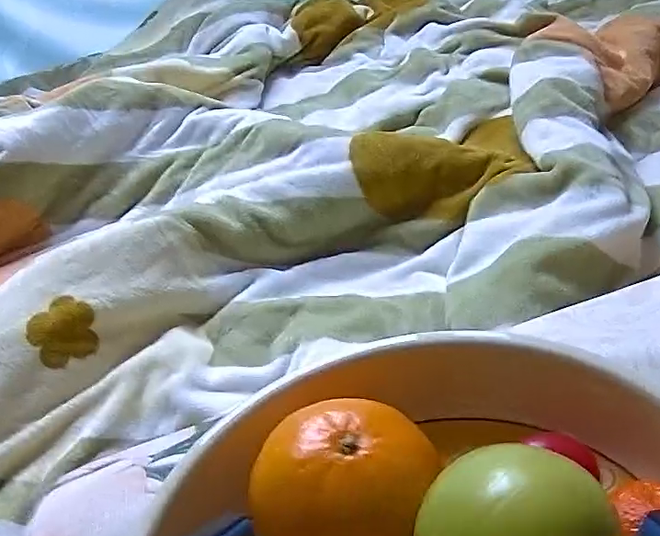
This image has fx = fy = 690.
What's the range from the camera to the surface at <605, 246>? The z-distance from the camera to the surface at <605, 246> is 0.469 m.
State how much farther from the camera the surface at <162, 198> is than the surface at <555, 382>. The depth of the surface at <162, 198> exceeds that of the surface at <555, 382> by 0.497 m.
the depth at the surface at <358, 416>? Along the camera's viewing axis, the surface at <358, 416> is 0.190 m out.
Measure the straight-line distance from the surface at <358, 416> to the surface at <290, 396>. The straight-line distance between the surface at <358, 416> and the surface at <290, 396> is 0.038 m.
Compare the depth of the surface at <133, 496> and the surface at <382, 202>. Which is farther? Looking at the surface at <133, 496> and the surface at <382, 202>, the one further back is the surface at <382, 202>.
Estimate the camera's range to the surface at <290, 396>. The scene depth at the surface at <290, 396> is 0.222 m.
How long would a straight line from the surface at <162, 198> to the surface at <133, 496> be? Measured in 3D, the distance from the surface at <162, 198> to the surface at <133, 496> is 0.503 m.
